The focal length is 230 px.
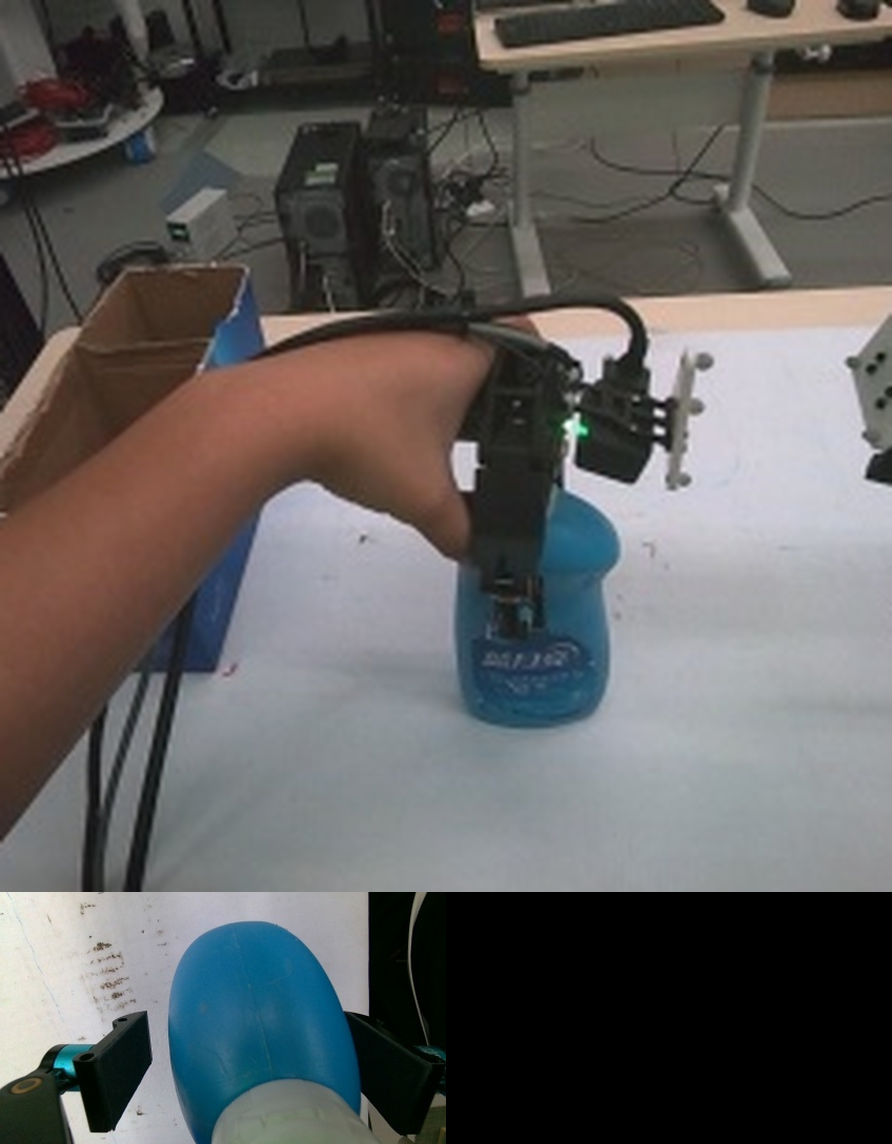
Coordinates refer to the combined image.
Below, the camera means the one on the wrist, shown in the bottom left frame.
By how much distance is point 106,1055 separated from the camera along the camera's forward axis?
0.071 meters

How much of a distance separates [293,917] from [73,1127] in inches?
12.64

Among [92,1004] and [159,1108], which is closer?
[92,1004]

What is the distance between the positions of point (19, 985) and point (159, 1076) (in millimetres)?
156

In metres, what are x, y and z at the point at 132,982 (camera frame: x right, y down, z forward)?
(-0.085, -0.033, 0.213)

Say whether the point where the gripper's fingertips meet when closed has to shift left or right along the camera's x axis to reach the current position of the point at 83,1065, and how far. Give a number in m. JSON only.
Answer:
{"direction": "left", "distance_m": 0.050}

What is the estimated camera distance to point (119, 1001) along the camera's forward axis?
218 millimetres

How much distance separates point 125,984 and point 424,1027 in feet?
1.291

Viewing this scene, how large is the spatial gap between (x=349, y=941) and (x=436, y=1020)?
0.680 feet

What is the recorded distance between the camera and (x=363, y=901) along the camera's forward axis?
0.198m

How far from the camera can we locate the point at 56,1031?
22.6 cm

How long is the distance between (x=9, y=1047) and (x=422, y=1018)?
50.3 centimetres

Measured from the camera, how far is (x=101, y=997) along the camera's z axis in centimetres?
21.7

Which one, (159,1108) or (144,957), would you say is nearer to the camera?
(144,957)

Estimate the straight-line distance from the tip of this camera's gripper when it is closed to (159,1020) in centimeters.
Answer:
13.5

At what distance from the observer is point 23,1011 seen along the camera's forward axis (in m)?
0.219

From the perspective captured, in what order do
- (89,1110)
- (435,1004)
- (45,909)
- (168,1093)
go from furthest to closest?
(435,1004), (168,1093), (45,909), (89,1110)

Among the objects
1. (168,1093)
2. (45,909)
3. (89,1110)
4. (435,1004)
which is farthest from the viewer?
(435,1004)

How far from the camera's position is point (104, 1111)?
71 mm

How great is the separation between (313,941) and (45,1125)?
0.219 metres

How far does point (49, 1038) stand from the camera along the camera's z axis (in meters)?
0.228

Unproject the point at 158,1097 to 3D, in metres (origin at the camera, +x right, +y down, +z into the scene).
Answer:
(-0.071, 0.087, 0.250)

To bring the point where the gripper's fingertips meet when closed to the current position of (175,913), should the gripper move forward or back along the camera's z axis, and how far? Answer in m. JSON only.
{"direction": "forward", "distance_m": 0.086}

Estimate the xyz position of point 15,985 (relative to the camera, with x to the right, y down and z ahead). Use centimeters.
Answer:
(-19.4, -3.0, 21.2)

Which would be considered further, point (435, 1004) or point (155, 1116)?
point (435, 1004)

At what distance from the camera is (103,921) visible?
0.198m

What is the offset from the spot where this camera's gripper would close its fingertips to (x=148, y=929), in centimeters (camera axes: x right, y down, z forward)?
(-7.5, -8.0, 8.9)
